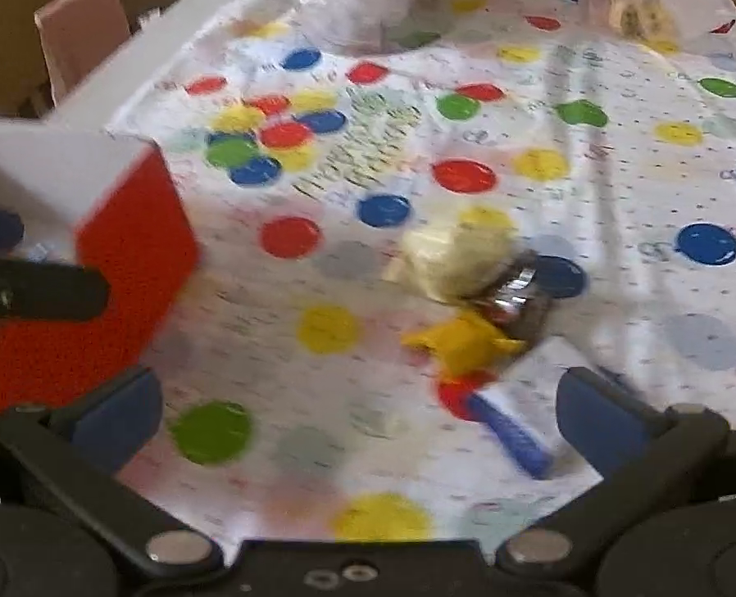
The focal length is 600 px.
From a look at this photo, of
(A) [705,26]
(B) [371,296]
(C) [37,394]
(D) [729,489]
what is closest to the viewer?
(D) [729,489]

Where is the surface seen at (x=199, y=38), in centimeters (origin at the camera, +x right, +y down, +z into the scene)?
(-19.6, -29.7, 64.2)

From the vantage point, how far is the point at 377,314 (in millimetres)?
381

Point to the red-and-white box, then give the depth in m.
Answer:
(111, 238), 0.334 m

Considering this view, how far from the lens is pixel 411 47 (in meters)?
0.596

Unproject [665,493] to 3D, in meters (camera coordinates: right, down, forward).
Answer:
(0.038, 0.026, 0.069)

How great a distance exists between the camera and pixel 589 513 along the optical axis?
0.065 m

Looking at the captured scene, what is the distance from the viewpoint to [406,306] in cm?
38.3

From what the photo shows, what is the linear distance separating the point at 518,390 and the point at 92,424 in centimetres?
25.9

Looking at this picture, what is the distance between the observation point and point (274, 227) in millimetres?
444

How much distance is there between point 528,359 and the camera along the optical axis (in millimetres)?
333

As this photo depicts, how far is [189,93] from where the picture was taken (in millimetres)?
592

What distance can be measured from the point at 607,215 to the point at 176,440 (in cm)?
32.5

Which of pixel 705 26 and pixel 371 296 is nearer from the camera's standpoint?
pixel 371 296

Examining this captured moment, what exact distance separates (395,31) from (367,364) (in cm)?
38.6

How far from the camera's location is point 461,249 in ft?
1.125

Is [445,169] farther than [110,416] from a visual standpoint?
Yes

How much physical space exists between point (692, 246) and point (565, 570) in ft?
1.300
